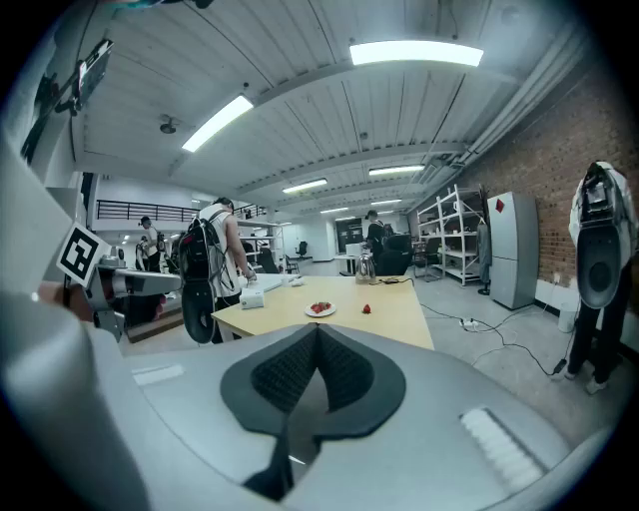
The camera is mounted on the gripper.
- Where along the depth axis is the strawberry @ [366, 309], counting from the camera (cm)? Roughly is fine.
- 62 centimetres
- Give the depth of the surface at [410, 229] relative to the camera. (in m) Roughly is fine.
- 4.68 metres
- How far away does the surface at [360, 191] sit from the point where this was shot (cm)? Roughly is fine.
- 450 centimetres
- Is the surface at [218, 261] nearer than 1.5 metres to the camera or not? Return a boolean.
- True
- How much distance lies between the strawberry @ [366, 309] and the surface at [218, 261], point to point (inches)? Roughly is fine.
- 42 inches
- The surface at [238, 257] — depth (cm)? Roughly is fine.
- 115 centimetres
